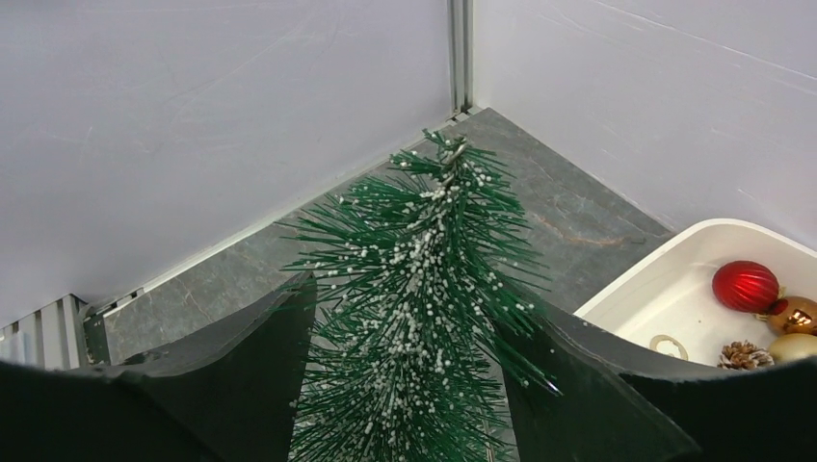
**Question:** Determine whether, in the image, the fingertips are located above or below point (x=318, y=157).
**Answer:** below

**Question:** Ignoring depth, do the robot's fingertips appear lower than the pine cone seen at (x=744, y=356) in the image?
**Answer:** no

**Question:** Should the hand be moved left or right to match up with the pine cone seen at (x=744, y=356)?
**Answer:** right

